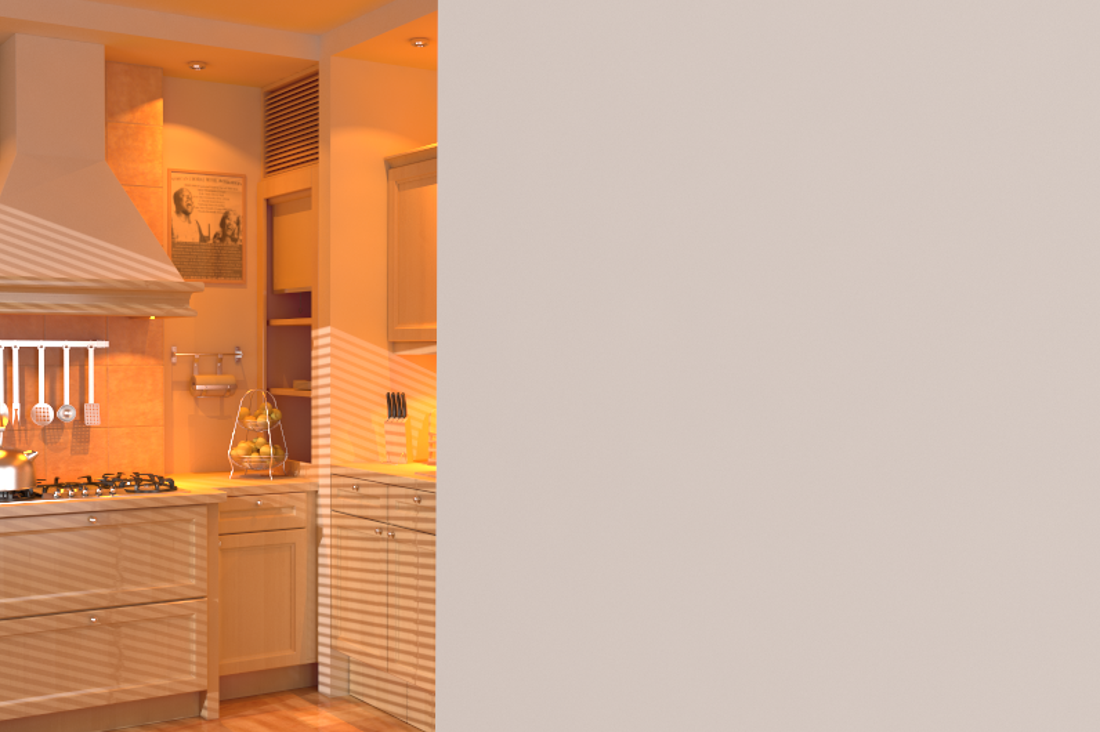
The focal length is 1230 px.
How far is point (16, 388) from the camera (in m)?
4.81
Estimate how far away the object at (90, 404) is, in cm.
496.0
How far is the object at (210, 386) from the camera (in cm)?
536.6
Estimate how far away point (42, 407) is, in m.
4.85
